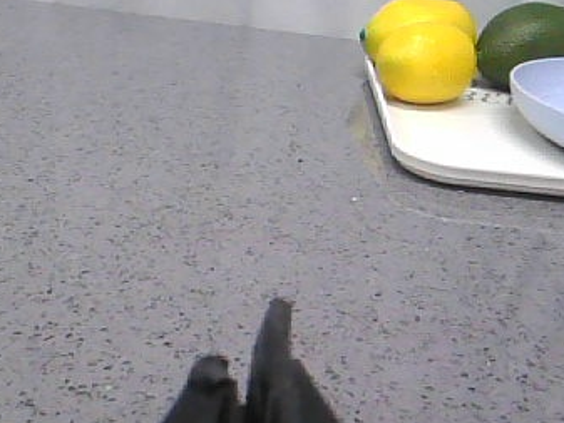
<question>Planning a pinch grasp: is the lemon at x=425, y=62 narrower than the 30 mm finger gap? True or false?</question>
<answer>False.</answer>
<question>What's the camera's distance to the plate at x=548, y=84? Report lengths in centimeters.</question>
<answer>58.5 cm.</answer>
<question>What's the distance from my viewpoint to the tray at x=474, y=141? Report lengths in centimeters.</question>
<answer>51.0 cm.</answer>
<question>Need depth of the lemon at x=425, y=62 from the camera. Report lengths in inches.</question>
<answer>21.3 in.</answer>
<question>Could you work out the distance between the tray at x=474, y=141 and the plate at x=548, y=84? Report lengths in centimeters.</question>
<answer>11.5 cm.</answer>
